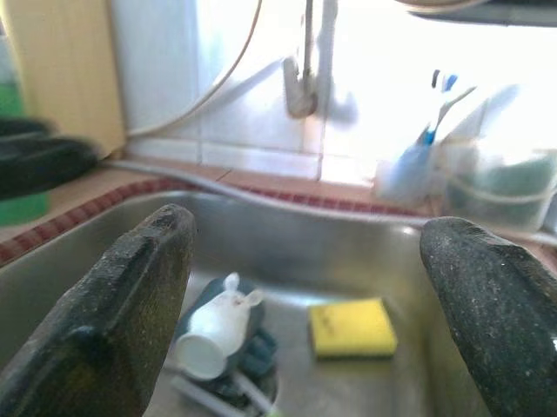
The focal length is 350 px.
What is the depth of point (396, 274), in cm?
42.6
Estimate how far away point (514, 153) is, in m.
0.333
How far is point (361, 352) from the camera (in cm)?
40.2
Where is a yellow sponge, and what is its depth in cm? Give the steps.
Position in the image: (352, 327)
Endpoints: (312, 334), (391, 326)
Span in the image = sqrt((391 - 312)**2 + (334 - 326)**2) = 79 px
Real span ~ 9.4 cm
Distance from the camera = focal length * real span / span in the image = 350 * 9.4 / 79 = 41.6 cm
